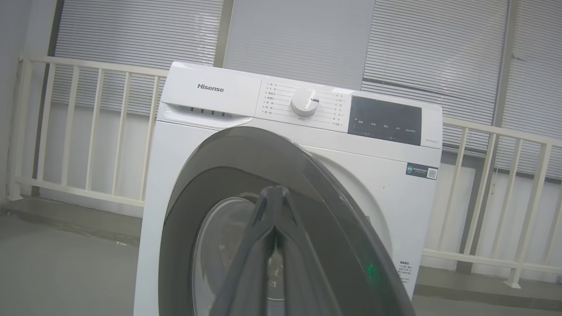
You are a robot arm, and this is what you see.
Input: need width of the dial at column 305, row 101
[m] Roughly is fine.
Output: Approx. 0.05 m.
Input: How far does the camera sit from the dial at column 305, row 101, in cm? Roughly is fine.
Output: Approx. 38 cm.
